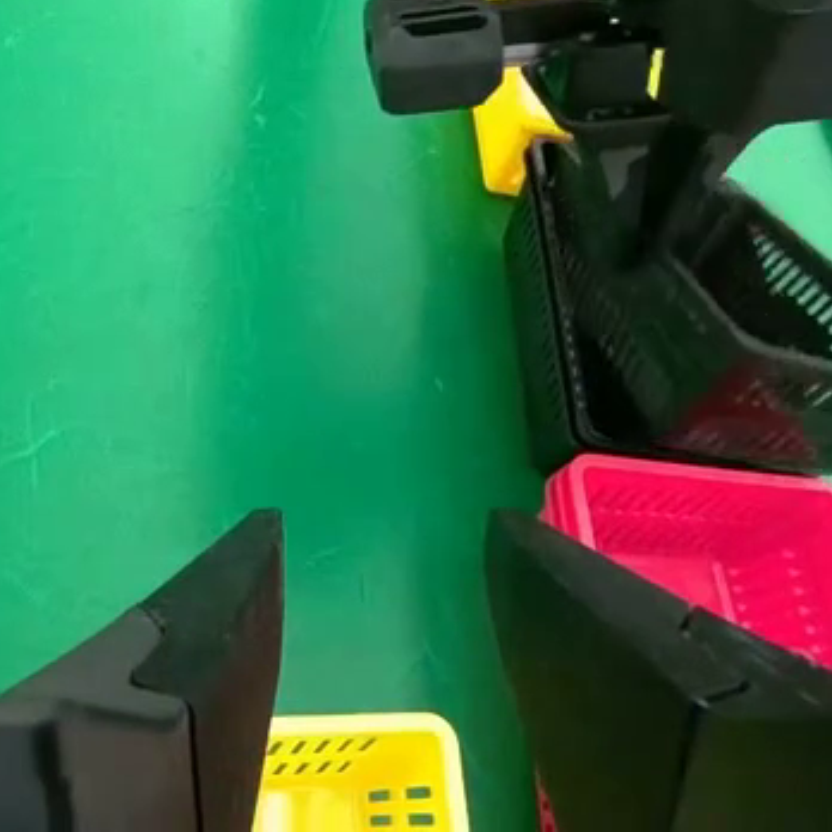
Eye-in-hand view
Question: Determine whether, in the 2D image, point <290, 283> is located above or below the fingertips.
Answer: above

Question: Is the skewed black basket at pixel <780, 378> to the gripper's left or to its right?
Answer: right

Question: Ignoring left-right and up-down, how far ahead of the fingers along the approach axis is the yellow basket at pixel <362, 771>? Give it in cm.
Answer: 8.3

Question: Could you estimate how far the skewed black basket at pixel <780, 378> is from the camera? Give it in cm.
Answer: 23.7

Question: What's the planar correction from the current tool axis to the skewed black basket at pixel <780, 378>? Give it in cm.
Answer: 13.3 to the right, then 2.0 down

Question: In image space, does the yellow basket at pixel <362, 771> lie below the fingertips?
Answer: yes

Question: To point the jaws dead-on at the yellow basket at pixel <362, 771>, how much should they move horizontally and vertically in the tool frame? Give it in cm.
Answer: 0.4 to the right, then 13.0 down

